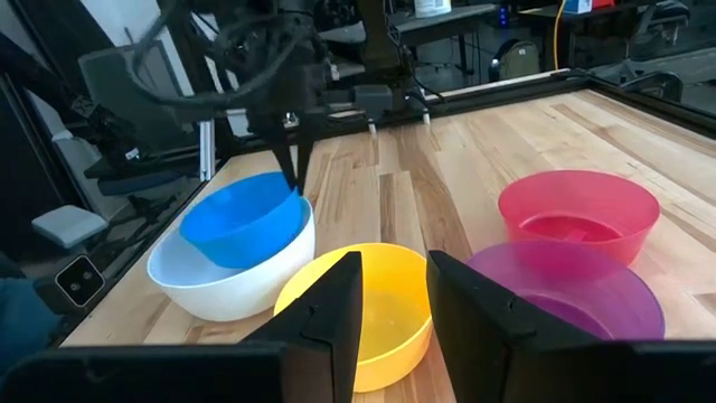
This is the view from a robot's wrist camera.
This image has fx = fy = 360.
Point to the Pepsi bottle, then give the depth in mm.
No Pepsi bottle in view.
For the spot at (141, 350) and the larger white bowl, which is farther from the camera?
The larger white bowl.
